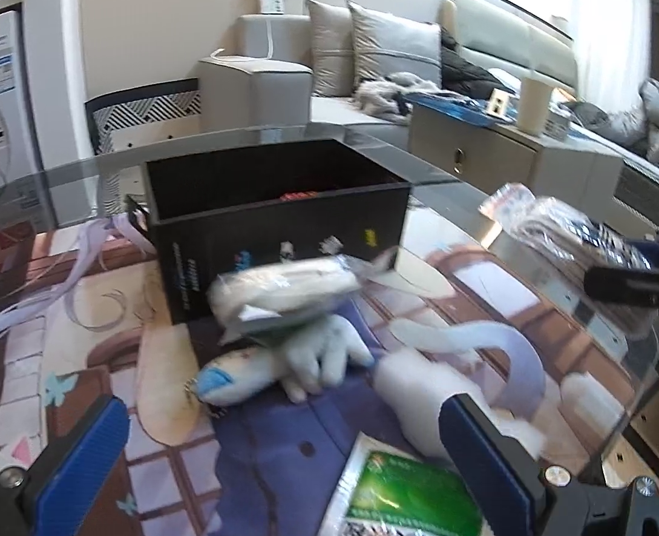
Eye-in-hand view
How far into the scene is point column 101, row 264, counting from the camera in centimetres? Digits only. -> 27.0
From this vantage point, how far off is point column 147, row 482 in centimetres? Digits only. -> 13.6
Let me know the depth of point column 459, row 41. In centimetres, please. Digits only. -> 179.7
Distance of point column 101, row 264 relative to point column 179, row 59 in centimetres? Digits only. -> 152.2
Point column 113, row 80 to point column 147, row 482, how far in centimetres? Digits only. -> 170.1
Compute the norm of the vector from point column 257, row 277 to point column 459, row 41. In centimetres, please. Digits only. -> 224.6
